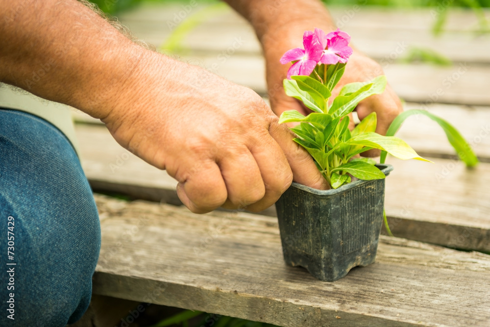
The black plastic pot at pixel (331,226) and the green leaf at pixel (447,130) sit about 14.9 cm from each other.
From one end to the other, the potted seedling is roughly 16.9 cm.
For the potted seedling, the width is 9.5 cm.
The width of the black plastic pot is 7.9 cm.
